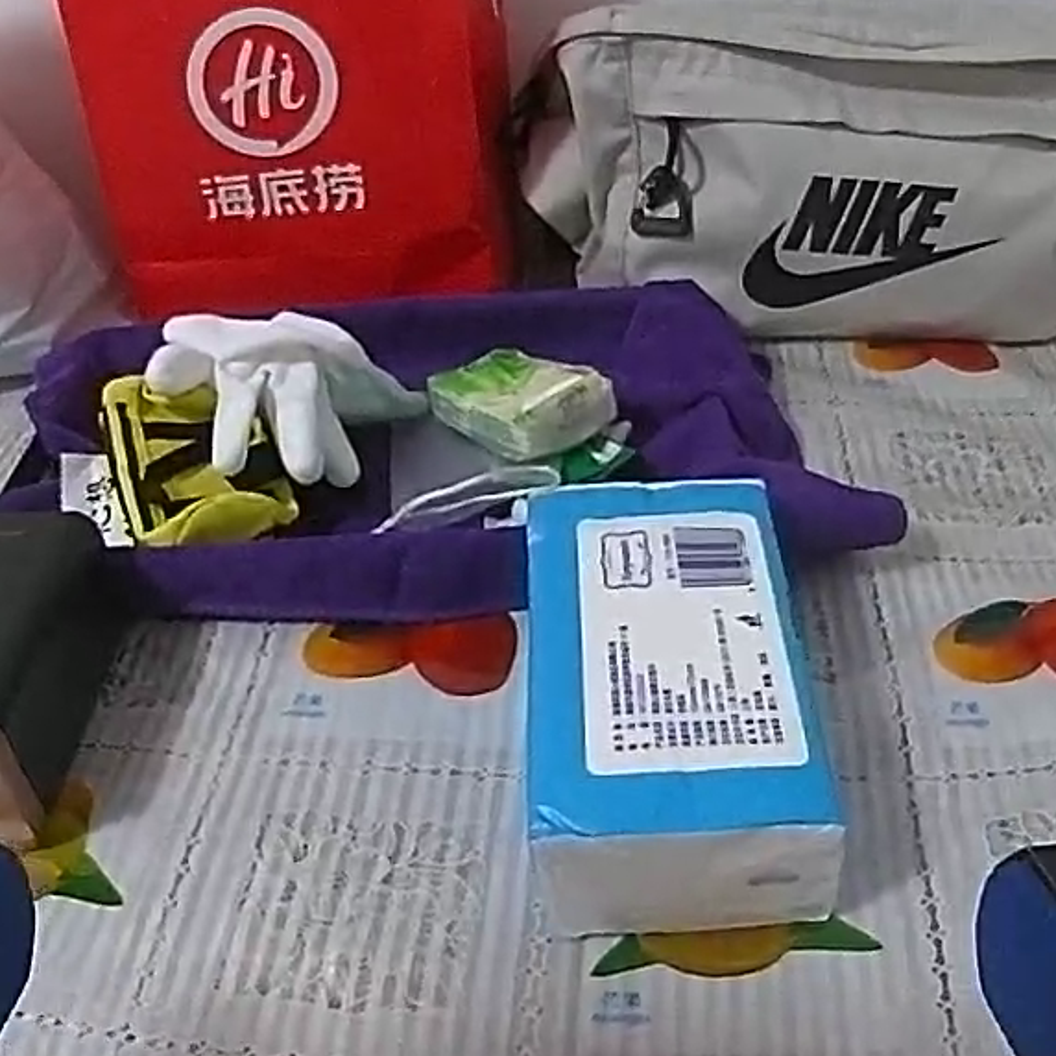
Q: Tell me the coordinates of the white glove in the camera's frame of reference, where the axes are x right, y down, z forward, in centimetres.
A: (-9.6, -6.8, 49.9)
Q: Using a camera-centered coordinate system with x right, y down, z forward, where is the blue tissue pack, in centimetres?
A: (4.9, 7.6, 30.8)
